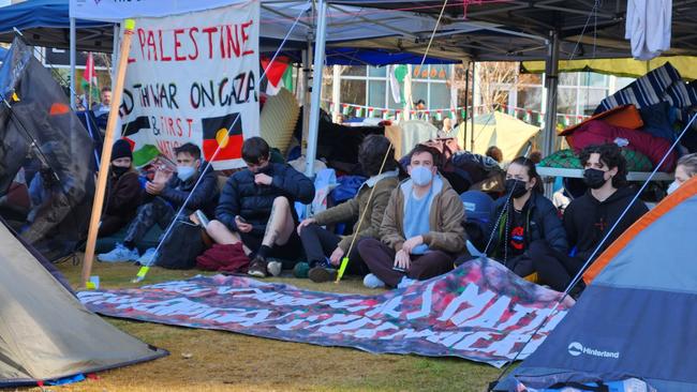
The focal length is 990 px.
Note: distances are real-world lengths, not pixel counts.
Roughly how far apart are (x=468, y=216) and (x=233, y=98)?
2369 mm

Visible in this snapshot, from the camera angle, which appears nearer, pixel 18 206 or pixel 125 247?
pixel 18 206

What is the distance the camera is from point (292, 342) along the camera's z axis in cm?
544

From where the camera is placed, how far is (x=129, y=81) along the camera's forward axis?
964 centimetres

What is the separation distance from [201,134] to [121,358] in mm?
4475

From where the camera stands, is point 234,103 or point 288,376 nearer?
point 288,376

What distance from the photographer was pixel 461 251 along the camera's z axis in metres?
7.20

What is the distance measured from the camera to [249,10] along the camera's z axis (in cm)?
866

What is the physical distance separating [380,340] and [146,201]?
4410 mm

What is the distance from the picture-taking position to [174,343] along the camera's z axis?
534 centimetres

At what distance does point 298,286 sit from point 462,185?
2.14 m

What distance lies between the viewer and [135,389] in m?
4.23

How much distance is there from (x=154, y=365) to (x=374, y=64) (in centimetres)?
1147

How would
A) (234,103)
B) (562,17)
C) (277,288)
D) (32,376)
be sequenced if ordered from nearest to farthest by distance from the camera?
(32,376)
(277,288)
(234,103)
(562,17)

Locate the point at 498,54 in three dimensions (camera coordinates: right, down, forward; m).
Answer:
(2.19, -2.08, 14.46)

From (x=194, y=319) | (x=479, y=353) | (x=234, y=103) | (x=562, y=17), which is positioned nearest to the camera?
(x=479, y=353)

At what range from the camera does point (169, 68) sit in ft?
30.2

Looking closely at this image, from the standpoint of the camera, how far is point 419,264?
7.07 metres

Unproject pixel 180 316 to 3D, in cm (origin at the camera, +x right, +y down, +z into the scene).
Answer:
(-103, 74, 603)

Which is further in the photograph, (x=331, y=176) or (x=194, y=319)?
(x=331, y=176)

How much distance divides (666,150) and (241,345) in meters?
4.69

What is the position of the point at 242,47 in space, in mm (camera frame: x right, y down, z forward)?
(-927, -1303, 8664)

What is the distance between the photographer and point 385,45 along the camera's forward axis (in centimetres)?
1384
